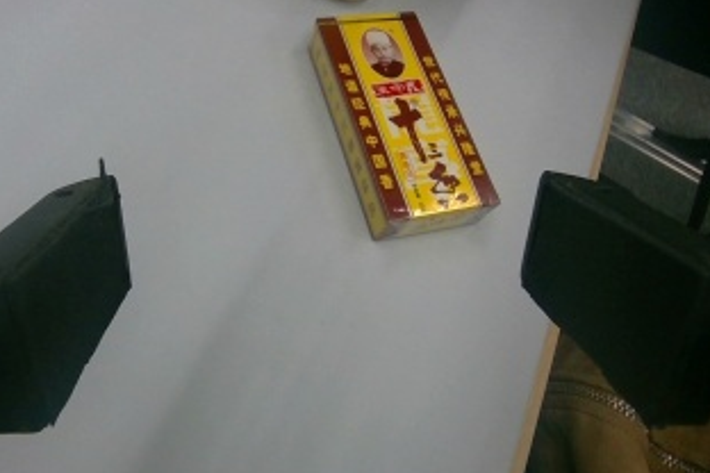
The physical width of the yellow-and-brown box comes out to 0.061 m.
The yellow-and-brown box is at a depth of 0.226 m.
